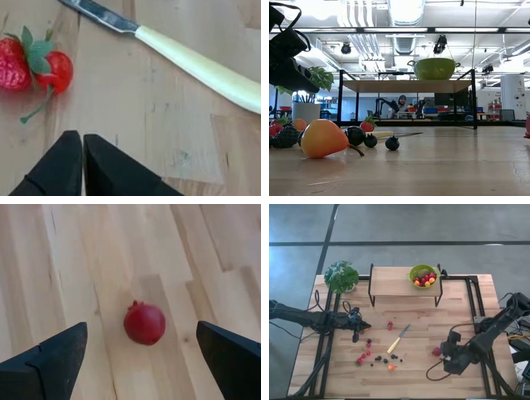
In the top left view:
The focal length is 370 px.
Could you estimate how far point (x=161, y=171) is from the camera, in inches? About 8.5 inches.
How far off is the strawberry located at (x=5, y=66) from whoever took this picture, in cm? It's 20.9 centimeters away.
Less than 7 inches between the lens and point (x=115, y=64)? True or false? False.
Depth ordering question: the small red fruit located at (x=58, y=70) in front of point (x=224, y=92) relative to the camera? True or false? True.
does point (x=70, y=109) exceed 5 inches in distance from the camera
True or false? True.
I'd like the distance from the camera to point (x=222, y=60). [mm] Approximately 286 millimeters.
